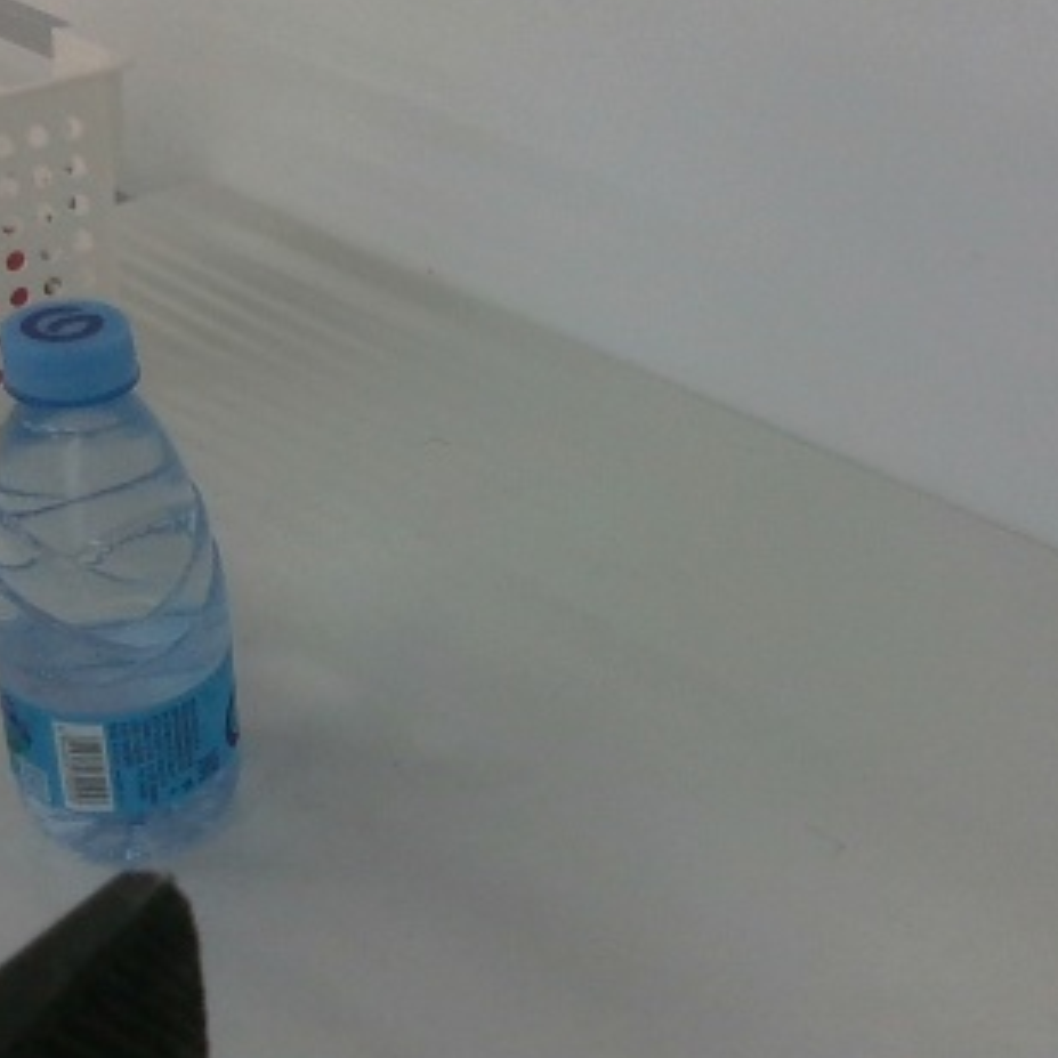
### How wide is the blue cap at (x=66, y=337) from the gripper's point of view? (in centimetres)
About 3 cm.

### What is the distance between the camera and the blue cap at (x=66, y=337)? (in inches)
About 15 in.

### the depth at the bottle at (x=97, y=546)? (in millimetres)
About 412 mm.

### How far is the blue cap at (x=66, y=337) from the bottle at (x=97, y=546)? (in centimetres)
About 6 cm.

